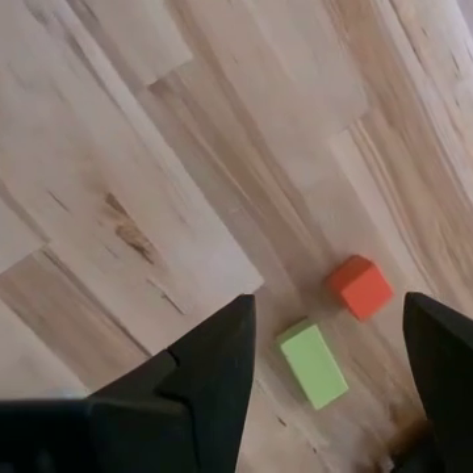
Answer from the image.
1. Suppose the left side of the image were blacked out. Would the red block near <358, 284> be hidden? Format: JSON
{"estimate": "no"}
2. Measuring x from the photo's centre, increasing to the left, is the red block near <358, 284>'s horizontal error positive or negative? Format: JSON
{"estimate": "negative"}
